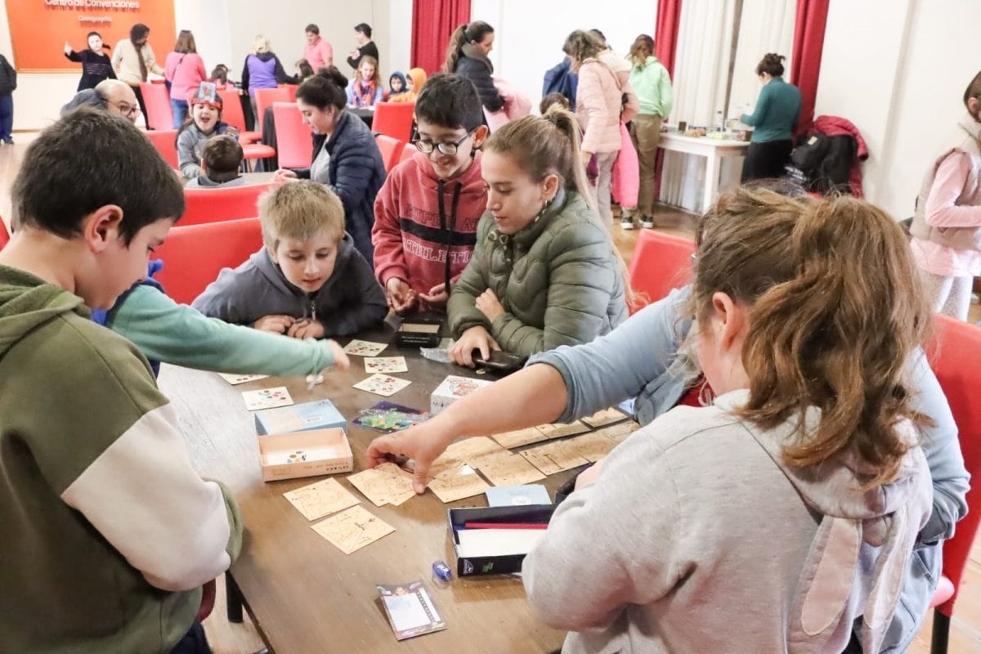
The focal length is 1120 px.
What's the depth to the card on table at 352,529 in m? Around 1.53m.
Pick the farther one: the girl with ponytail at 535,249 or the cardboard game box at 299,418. The girl with ponytail lies farther out.
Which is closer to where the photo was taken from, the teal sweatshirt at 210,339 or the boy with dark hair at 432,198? It's the teal sweatshirt.
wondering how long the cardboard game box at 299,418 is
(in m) It's 0.14m long.
